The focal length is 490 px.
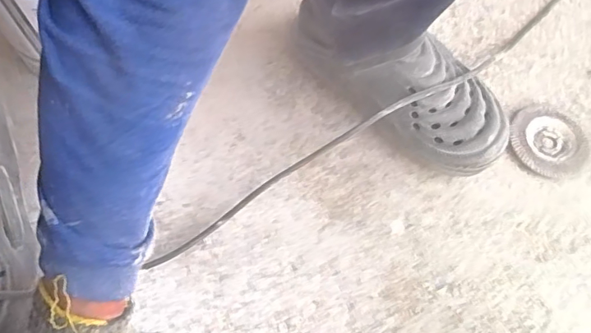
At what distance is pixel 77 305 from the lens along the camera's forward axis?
32.2 cm

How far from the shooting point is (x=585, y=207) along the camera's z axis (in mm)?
529

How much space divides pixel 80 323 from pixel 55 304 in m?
0.02

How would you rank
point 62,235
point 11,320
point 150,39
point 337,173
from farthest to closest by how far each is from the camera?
point 337,173, point 11,320, point 62,235, point 150,39

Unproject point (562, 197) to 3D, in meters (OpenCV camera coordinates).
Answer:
(0.301, 0.035, 0.537)

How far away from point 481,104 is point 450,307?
0.22 meters

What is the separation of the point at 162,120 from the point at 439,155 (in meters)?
0.32

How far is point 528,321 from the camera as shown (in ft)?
1.55

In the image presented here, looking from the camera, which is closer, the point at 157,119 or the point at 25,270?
the point at 157,119

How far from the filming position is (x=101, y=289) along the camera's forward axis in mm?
321

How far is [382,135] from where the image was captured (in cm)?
56.0

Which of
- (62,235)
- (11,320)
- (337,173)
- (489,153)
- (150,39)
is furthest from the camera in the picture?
(337,173)

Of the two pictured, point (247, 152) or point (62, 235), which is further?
point (247, 152)

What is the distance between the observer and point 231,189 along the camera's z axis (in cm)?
54.5

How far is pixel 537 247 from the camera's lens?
507mm

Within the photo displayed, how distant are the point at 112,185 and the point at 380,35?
0.28 metres

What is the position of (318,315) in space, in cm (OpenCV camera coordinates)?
(2.4, 14.7, 48.3)

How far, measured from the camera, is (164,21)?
0.27 metres

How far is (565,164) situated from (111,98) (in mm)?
489

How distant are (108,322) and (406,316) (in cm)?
28.1

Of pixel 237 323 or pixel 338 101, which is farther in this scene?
pixel 338 101

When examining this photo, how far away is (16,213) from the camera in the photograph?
0.49 meters

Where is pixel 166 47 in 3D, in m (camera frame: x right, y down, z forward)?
(-0.070, -0.065, 0.272)
